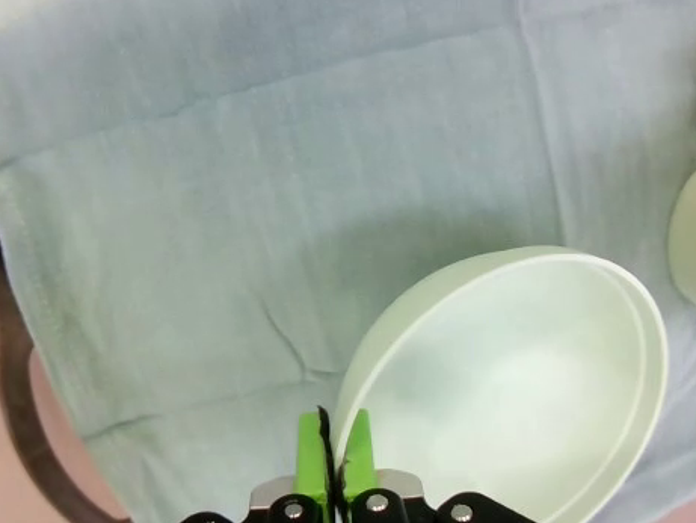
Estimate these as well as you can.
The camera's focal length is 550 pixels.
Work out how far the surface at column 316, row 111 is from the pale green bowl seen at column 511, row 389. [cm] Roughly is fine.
11
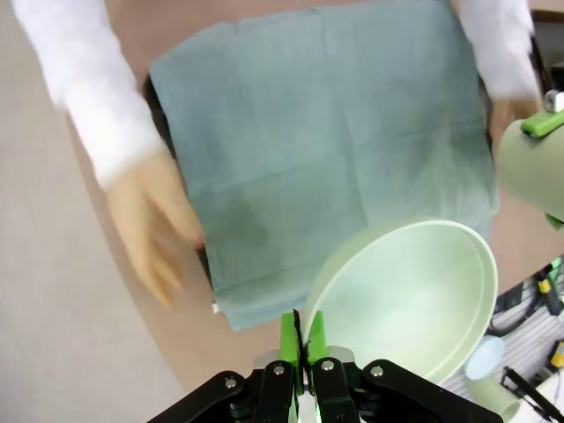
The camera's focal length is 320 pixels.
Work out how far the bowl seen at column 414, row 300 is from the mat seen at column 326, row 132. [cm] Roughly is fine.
24
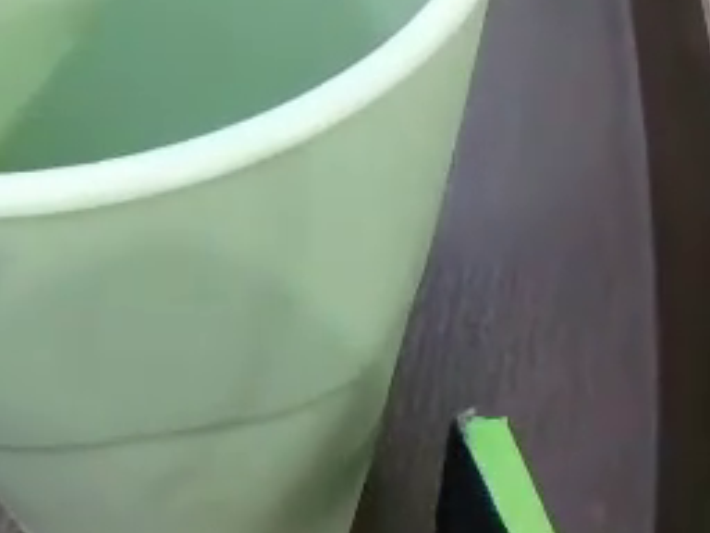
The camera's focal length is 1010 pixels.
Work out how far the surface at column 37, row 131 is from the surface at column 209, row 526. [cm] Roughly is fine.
6
